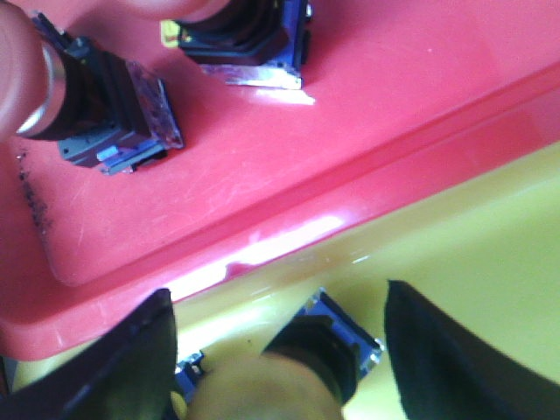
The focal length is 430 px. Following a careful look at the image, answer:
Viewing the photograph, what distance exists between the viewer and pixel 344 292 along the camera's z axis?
0.539ft

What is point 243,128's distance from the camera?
17.4 centimetres

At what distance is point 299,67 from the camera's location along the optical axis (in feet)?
0.501

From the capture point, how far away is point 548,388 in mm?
67

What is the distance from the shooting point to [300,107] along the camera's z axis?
0.168 meters

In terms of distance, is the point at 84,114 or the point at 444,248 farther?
the point at 444,248

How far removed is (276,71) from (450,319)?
0.322ft

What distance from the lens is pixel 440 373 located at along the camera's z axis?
0.081 meters

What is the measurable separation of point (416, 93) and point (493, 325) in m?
0.085

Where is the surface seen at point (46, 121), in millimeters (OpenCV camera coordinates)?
(-65, -22, 122)

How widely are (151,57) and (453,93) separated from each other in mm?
123

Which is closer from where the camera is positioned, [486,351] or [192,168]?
[486,351]

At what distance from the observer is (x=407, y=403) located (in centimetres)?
10.0

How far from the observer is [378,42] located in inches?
6.30

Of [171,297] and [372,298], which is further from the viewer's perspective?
[372,298]

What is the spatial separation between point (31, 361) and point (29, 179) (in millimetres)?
84

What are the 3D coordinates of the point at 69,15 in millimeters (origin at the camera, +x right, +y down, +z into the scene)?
(-95, -85, 200)
